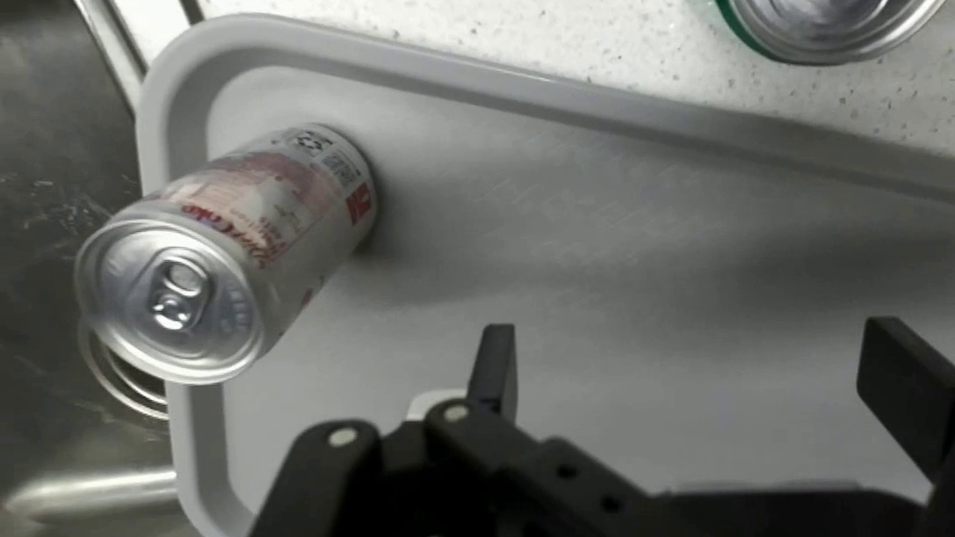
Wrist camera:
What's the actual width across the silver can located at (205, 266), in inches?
approximately 2 inches
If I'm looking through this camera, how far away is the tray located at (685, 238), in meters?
approximately 0.28 meters
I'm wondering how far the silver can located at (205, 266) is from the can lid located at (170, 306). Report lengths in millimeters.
approximately 17 millimeters
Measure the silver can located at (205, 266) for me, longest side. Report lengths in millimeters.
approximately 109 millimeters
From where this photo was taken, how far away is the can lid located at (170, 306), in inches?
approximately 7 inches
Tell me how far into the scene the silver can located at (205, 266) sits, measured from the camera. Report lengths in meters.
approximately 0.18 meters
